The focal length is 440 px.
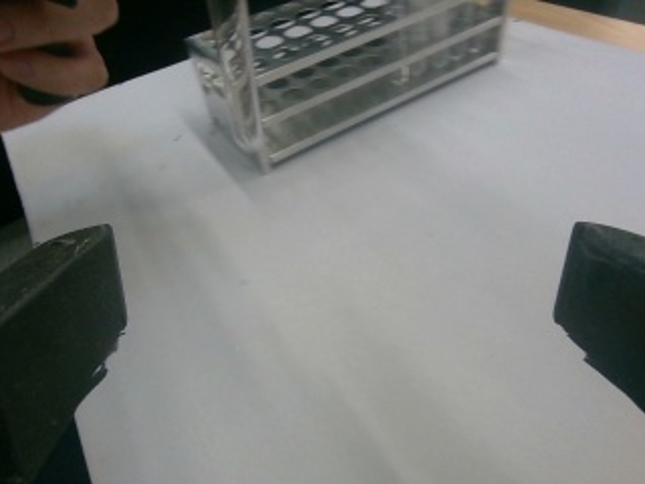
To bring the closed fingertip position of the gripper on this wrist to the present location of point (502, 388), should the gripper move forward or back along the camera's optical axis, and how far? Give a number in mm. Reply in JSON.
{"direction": "forward", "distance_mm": 82}

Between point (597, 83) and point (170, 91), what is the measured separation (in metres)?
0.38

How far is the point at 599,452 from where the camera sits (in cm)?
17.4

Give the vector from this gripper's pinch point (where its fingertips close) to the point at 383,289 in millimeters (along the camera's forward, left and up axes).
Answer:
(126, -28, -19)

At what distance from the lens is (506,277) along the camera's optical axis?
0.773 ft

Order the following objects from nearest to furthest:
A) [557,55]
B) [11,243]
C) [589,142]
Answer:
[589,142]
[557,55]
[11,243]

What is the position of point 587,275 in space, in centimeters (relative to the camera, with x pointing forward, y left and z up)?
(7.4, -4.4, -0.6)

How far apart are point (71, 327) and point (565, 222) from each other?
0.861 feet

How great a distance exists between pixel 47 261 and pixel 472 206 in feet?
0.81

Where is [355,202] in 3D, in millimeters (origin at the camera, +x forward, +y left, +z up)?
(289, -22, 26)

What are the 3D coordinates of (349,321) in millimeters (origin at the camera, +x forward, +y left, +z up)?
(227, -14, -41)

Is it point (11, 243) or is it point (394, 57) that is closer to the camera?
point (394, 57)

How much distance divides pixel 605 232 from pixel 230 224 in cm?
24.1

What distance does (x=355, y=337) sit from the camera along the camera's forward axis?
8.68 inches

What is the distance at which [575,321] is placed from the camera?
7.7cm

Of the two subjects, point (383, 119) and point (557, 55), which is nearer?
point (383, 119)

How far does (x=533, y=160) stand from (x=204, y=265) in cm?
22.7

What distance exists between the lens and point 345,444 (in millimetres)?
185

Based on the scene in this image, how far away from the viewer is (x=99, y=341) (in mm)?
78

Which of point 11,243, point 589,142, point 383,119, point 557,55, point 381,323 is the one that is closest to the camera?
point 381,323

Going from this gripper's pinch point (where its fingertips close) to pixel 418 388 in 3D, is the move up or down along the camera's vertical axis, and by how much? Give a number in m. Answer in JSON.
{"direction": "down", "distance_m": 0.060}

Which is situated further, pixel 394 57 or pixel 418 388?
pixel 394 57

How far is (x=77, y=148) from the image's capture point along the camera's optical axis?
1.242 feet

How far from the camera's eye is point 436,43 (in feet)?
1.13

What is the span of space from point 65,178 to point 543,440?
1.206 ft

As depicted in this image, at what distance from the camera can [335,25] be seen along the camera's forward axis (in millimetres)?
315

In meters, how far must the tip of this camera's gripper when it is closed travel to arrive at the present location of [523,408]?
0.13
